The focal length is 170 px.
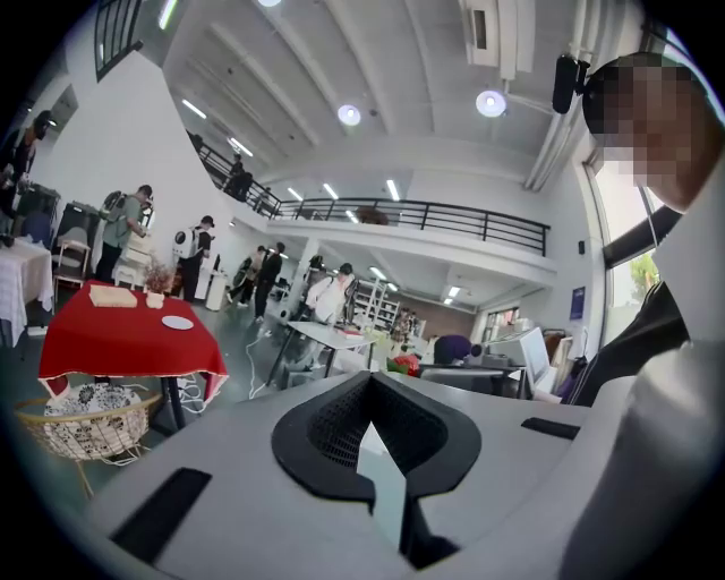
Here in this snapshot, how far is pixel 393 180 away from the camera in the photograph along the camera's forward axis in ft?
13.421

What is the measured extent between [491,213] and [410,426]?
13.867 ft

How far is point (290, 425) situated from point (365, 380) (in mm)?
53

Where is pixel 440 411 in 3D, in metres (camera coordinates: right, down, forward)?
(0.031, 0.052, 0.060)

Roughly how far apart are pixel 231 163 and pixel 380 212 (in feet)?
15.440

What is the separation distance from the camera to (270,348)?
2432mm

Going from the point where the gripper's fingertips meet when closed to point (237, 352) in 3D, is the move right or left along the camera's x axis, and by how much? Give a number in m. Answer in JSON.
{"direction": "left", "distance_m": 1.731}

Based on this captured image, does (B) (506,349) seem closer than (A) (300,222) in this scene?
Yes

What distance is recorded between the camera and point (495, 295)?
4.742m

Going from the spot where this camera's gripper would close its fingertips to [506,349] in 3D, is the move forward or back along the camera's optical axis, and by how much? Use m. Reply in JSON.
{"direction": "forward", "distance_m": 0.062}

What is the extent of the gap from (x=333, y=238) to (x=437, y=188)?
2.758 metres

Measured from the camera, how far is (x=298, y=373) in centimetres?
158.8

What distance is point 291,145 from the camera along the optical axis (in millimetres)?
4705

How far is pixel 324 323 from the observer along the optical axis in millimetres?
2150

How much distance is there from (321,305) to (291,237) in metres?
3.303

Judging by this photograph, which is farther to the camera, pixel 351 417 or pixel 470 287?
pixel 470 287

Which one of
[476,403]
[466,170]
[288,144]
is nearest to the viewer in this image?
[476,403]

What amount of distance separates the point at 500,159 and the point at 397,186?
2717 mm

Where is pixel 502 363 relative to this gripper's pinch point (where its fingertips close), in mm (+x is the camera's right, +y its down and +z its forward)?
(159, 37, 60)

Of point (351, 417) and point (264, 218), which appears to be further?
point (264, 218)

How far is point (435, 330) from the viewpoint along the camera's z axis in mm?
6355

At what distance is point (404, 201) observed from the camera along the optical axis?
147.31 inches

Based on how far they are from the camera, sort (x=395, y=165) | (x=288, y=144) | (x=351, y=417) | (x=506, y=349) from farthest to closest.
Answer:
(x=288, y=144) > (x=395, y=165) > (x=506, y=349) > (x=351, y=417)

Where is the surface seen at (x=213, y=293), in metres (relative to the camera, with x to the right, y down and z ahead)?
(-3.080, 0.088, 2.777)

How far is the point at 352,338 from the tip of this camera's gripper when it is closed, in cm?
178.7

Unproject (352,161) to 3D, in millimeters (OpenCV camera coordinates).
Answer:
(-393, -3597, 4147)

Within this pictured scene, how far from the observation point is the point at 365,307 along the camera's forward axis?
3.576 metres
